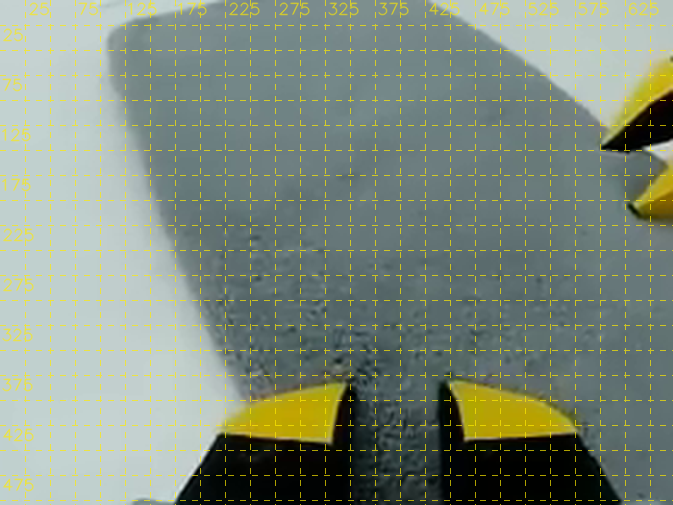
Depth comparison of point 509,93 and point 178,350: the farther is point 509,93.
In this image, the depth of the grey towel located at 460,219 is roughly 17.0cm.
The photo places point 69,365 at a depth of 14.8cm.
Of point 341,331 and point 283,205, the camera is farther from point 283,205.
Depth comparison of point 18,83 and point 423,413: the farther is point 18,83.
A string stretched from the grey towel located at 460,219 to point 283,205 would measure 6.1cm.
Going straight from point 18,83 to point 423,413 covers 29.7cm.
